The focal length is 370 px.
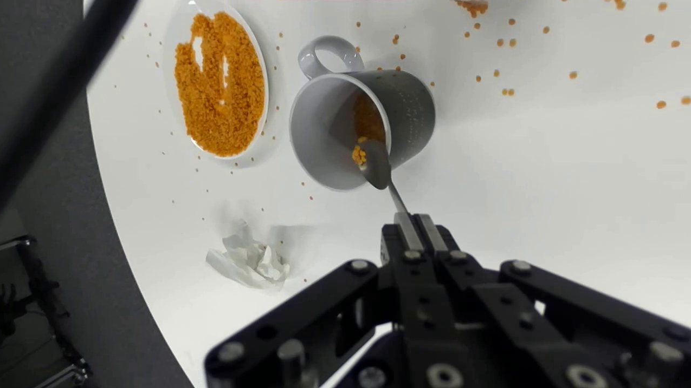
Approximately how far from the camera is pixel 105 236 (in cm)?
258.4

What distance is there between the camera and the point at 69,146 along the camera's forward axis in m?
2.477

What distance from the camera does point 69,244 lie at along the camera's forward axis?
300.7cm

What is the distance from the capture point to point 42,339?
378.8 centimetres

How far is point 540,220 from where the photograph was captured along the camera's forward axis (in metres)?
0.310

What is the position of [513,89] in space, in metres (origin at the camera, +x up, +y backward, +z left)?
(0.082, -0.292, -0.131)

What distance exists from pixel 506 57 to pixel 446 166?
0.332ft

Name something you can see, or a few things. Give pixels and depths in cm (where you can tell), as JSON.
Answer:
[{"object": "crumpled white tissue", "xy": [248, 262], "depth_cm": 50.5}, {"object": "metal spoon", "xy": [378, 168]}, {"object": "dark mug", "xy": [408, 116], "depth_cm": 27.7}, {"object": "shallow white dish", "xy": [263, 58], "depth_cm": 41.3}]

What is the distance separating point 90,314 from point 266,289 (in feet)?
11.638

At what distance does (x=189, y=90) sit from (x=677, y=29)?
48.1 cm

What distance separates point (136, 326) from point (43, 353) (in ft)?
6.377

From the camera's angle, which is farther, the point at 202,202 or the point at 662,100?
the point at 202,202

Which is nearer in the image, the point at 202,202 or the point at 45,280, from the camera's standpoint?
the point at 202,202

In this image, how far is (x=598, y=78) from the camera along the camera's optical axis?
26.2 cm

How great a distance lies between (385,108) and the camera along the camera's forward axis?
248 millimetres

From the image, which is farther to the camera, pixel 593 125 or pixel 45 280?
pixel 45 280

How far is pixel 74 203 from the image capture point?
8.897 ft

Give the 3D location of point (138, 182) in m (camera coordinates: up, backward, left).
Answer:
(0.021, -0.645, 0.363)
